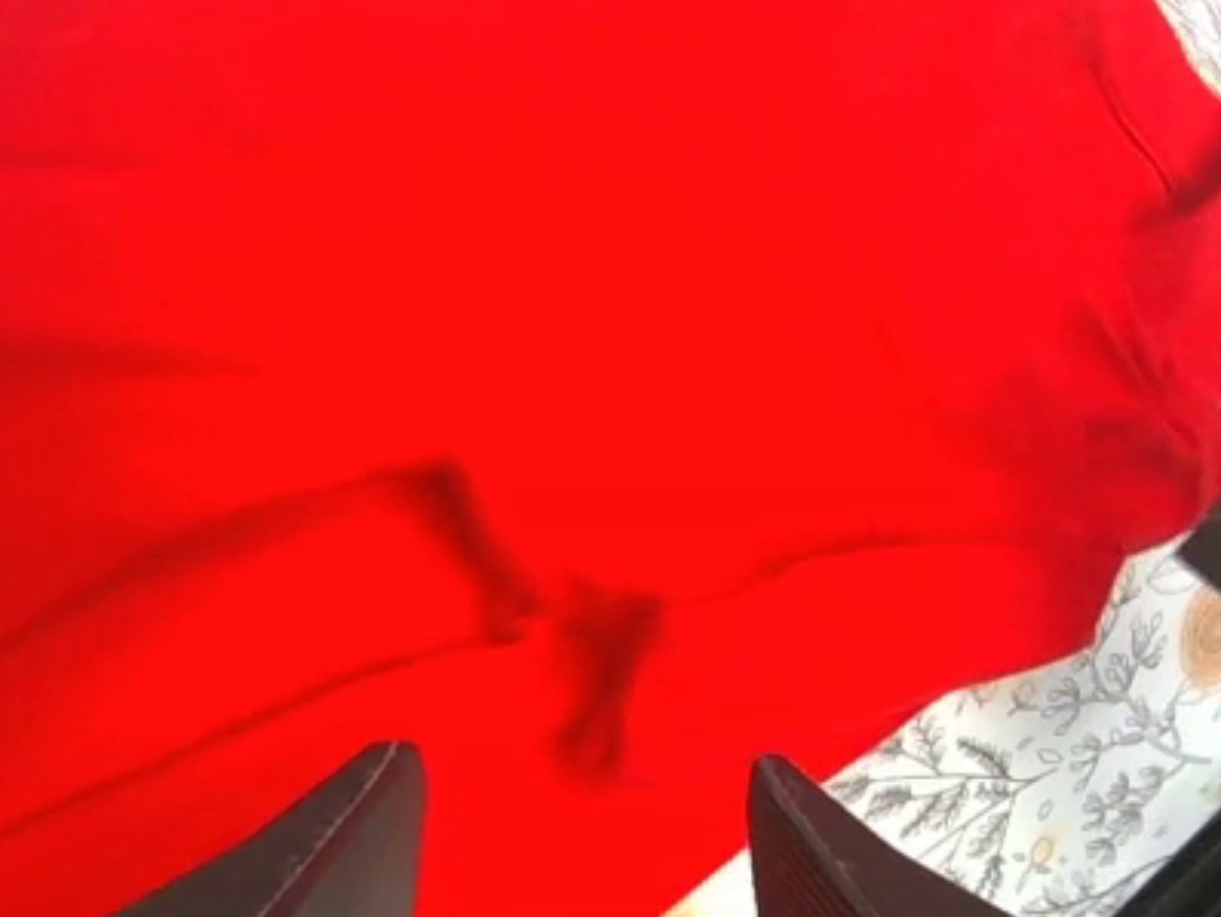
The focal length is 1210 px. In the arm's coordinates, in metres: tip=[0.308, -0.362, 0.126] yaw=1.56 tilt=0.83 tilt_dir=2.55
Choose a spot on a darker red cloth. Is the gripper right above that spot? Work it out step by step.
Darker red cloth: pixel (593, 338)
Spot straight below the gripper: (318, 625)
Error right in the image ≈ 0.057 m
Error up in the image ≈ 0.055 m
Image right, in the arm's axes = (cos(yaw), sin(yaw)) = (cos(1.56), sin(1.56)) = (0.011, 1.000)
Image up, in the arm's axes = (-sin(yaw), cos(yaw)) = (-1.000, 0.011)
Move = error right × image right + error up × image up = 0.057 × (0.011, 1.000) + 0.055 × (-1.000, 0.011) = (-0.054, 0.058) m
Goal = tip + move = (0.308, -0.362) + (-0.054, 0.058) = (0.254, -0.304) m
Length of the move = √((-0.054)² + 0.058²) = 0.079 m
Lined up (within 0.02 m)? 0.079 ≥ 0.02, so no
